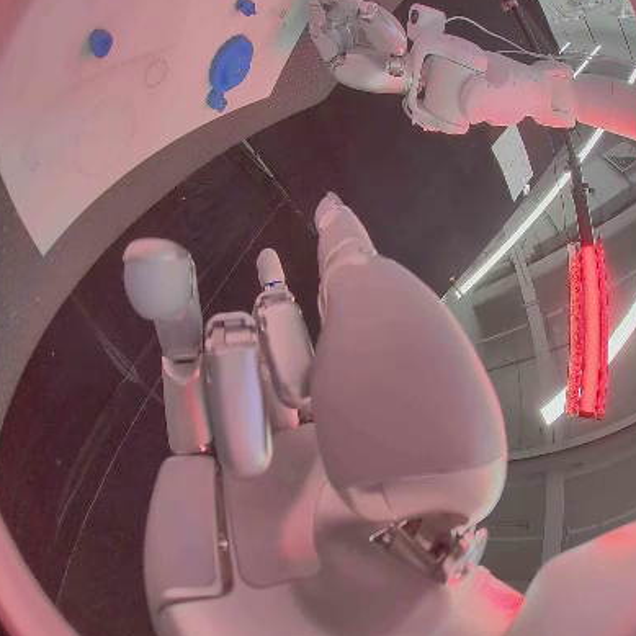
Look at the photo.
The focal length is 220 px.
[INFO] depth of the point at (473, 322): 241.7cm
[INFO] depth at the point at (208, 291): 76.1cm
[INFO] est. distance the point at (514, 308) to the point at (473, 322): 56.2cm
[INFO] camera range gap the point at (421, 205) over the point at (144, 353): 29.5cm
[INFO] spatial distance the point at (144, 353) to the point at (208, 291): 28.9cm
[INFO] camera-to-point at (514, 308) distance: 197.0cm
